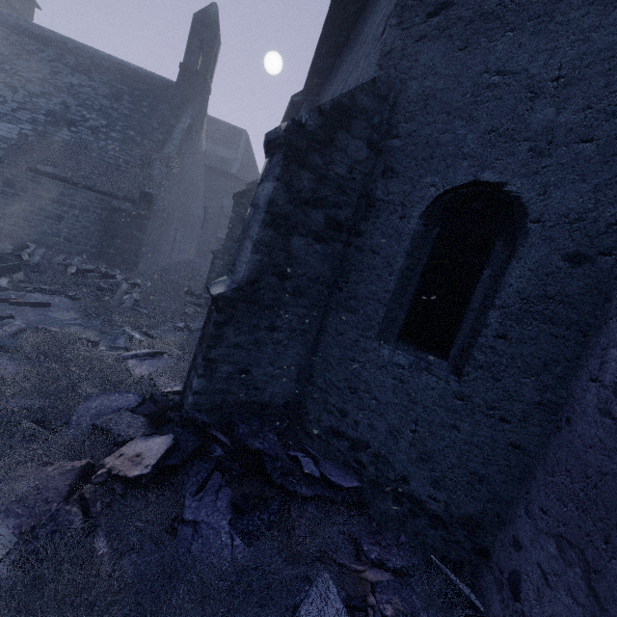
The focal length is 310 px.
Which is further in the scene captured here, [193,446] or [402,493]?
[402,493]

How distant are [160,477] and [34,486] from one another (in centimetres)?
97

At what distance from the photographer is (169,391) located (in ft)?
14.5

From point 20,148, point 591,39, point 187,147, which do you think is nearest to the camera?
point 591,39

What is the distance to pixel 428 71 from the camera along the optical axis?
3.44 metres

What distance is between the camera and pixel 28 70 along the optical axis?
1236 centimetres

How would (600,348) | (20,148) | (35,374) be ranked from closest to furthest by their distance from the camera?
(600,348) < (35,374) < (20,148)

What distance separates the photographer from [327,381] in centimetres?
400

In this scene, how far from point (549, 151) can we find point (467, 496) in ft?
10.7

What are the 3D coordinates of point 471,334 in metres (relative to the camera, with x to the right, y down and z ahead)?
(1.66, 0.26, 3.14)

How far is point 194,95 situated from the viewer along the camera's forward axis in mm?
15250

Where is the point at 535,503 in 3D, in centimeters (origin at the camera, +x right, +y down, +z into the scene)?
(184, 158, 250)

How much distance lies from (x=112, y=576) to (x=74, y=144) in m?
13.6

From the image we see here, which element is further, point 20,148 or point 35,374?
point 20,148

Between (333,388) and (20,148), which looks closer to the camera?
(333,388)

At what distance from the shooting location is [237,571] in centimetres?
251

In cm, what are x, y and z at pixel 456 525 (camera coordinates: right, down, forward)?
(145, 213, 302)

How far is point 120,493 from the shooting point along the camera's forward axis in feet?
8.75

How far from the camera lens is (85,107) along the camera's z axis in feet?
40.7

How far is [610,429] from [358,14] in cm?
734

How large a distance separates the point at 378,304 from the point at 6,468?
3.83m

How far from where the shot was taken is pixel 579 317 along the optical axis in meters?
2.56

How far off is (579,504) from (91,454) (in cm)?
417
